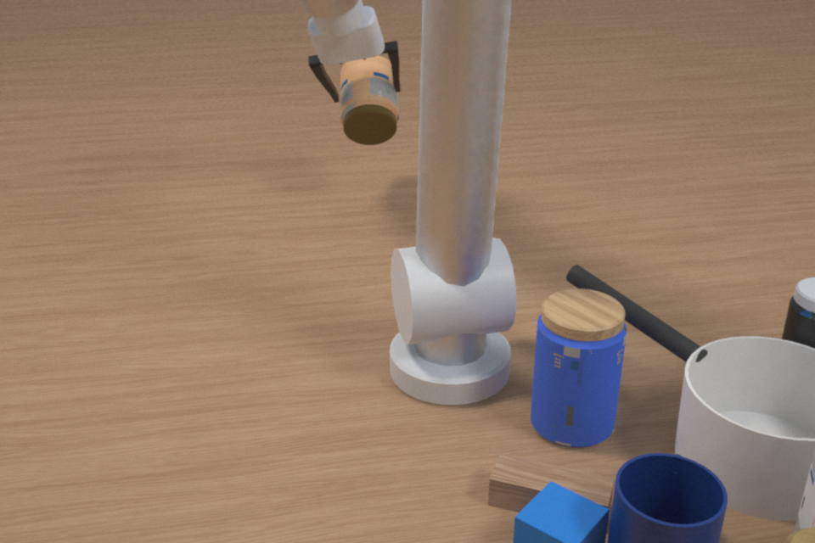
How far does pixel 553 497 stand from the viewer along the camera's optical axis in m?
0.804

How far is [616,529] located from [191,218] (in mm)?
902

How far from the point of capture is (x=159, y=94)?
6.546ft

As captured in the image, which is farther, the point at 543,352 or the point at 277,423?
the point at 277,423

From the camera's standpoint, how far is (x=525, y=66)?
217.2 cm

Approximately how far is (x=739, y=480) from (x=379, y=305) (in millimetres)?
512

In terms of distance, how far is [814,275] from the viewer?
4.183ft

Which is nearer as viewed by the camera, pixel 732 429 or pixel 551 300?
pixel 732 429

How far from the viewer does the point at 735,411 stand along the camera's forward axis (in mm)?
999

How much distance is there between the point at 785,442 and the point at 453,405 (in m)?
0.344

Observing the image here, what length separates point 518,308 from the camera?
1.200 metres

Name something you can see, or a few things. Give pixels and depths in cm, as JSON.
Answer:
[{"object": "mug", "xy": [666, 501], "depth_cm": 80.4}, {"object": "jar", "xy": [577, 367], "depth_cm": 90.1}]

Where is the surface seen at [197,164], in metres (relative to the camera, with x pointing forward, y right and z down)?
(1.643, -0.369, -0.189)

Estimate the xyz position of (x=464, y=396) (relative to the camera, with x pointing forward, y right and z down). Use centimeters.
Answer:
(100.8, 6.2, 13.5)

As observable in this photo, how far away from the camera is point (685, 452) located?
90.7 cm

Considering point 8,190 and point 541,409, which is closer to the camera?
point 541,409

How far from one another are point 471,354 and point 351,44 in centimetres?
48.4

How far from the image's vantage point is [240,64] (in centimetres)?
220.0
